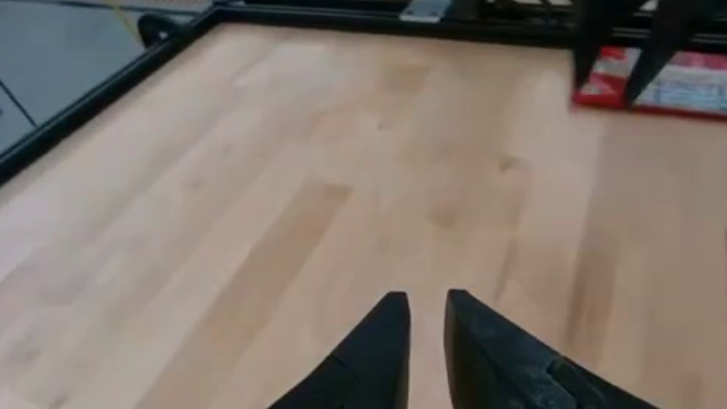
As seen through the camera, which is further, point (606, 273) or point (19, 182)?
point (19, 182)

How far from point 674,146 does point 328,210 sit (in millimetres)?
306

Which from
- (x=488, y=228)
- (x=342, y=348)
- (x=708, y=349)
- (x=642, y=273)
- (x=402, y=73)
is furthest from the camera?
(x=402, y=73)

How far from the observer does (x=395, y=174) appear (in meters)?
0.458

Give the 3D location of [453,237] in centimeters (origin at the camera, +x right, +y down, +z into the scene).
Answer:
(7.0, 2.6, 39.2)

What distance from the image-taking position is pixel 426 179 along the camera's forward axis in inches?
17.60

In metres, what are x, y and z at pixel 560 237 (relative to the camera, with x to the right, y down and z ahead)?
(0.148, 0.025, 0.377)

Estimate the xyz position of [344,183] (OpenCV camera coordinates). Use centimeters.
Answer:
(-1.6, -1.8, 45.8)

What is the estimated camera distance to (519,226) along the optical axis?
15.41 inches

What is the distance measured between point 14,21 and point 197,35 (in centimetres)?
364.9

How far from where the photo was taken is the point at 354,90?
0.578m

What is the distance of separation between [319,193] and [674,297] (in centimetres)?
28.4

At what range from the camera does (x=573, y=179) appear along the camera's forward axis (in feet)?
1.391

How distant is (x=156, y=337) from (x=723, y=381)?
36.1 centimetres

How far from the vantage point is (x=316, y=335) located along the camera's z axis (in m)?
0.341

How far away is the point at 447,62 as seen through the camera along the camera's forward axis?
59.9cm

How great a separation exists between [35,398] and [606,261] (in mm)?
399

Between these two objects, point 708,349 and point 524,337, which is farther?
point 708,349

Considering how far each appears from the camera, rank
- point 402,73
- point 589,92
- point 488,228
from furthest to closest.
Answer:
point 402,73 → point 589,92 → point 488,228

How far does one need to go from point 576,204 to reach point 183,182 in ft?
1.156

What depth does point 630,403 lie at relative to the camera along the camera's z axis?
6.1cm

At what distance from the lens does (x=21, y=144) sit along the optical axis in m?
0.556

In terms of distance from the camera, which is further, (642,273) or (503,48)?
(503,48)
